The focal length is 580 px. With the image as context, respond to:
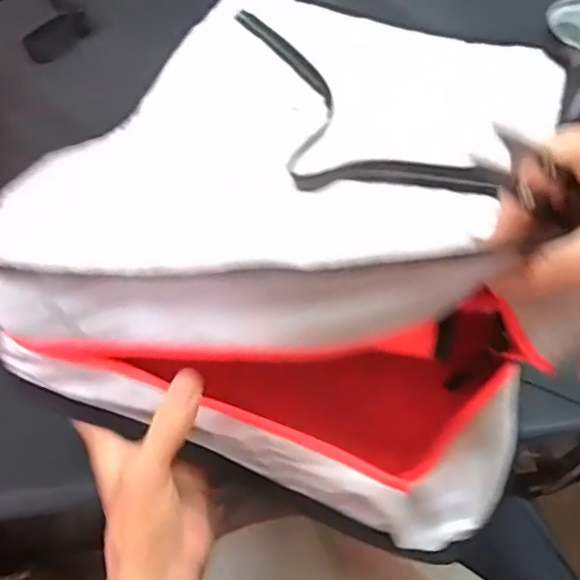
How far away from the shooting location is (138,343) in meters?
0.31

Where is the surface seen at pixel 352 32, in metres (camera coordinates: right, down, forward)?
(0.064, -0.260, 0.616)

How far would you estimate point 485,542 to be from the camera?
484 mm

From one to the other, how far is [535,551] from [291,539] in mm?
212

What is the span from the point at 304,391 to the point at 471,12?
0.69 m

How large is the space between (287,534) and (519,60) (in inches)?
19.19

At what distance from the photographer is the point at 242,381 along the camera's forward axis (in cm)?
37.5

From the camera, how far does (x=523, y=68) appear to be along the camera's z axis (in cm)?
55.8

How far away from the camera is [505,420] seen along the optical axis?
365mm

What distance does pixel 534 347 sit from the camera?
29.9 cm

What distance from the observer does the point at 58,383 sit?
36.2cm

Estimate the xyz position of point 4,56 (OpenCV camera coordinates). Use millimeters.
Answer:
(-334, -267, 700)

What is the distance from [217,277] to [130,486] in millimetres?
123

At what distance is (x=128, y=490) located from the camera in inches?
12.01

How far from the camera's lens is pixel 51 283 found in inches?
12.27

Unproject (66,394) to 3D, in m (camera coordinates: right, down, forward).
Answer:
(-0.143, 0.070, 0.368)
